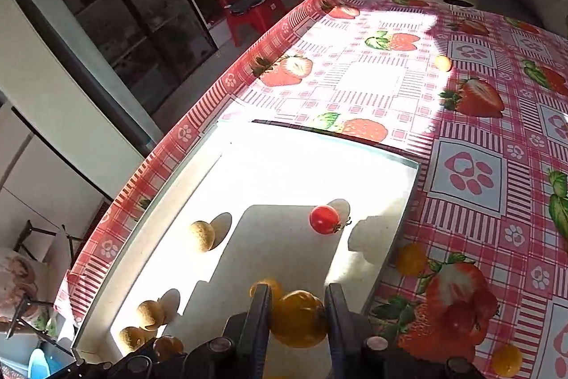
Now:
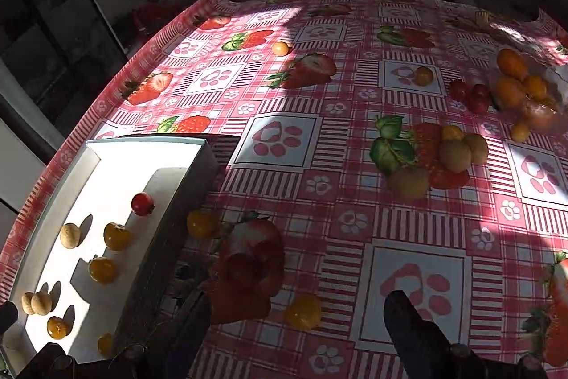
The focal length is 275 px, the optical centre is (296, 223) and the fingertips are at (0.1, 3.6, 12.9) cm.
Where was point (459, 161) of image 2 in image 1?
out of view
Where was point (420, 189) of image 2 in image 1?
out of view
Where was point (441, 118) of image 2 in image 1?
out of view
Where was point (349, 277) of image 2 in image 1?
[535, 330]
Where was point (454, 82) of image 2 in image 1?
out of view
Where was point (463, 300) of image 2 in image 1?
out of view
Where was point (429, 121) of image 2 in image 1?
out of view
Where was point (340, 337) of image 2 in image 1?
out of view
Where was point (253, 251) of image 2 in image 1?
[469, 299]
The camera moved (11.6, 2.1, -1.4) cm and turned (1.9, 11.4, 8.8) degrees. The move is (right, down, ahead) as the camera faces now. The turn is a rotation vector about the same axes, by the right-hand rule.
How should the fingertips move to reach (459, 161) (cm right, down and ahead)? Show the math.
Same point in image 1: out of view, so can't triangulate
Depth: about 17.6 cm
Right of the camera: about 12.2 cm
Down from the camera: about -4.6 cm
From the fingertips = (right, down, depth) - fingertips = (12.2, -4.6, 17.6) - (0.1, 3.6, 12.9) = (12.1, -8.2, 4.7) cm
Would closing now pinch that exact spot? no
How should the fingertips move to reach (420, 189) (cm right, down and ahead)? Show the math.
Same point in image 1: out of view, so can't triangulate
Depth: about 16.9 cm
Right of the camera: about 8.3 cm
Down from the camera: about -2.3 cm
From the fingertips = (right, down, depth) - fingertips = (8.3, -2.3, 16.9) - (0.1, 3.6, 12.9) = (8.2, -5.9, 4.0) cm
Would closing now pinch that exact spot? no
